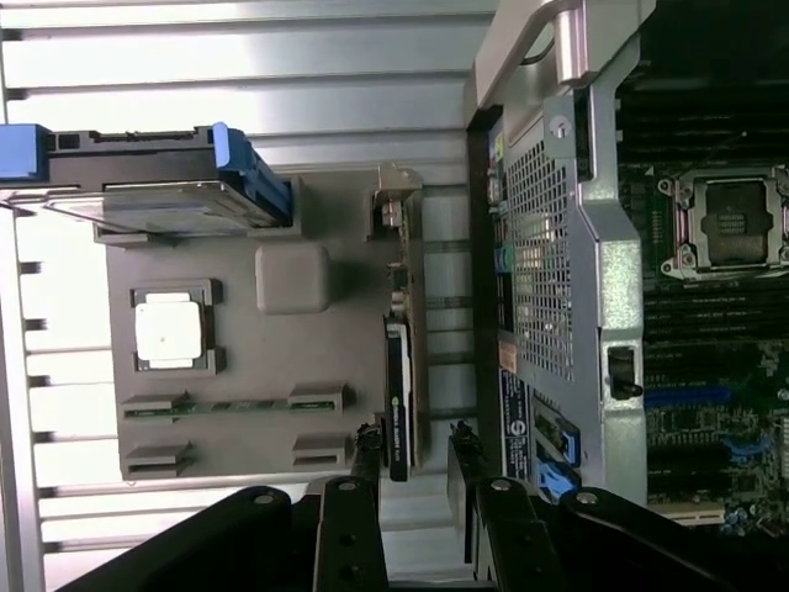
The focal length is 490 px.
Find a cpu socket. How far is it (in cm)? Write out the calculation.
Pixel: (730, 210)
Opposite edges: (723, 169), (726, 278)
Span in the image = √((726 - 723)² + (278 - 169)²) = 109 px
Physical span ≈ 7.5 cm
Distance from the camera = focal length × physical span / span in the image = 490 × 7.5 / 109 = 33.7 cm
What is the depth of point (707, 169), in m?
0.327
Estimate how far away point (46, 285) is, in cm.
33.9
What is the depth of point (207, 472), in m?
0.337
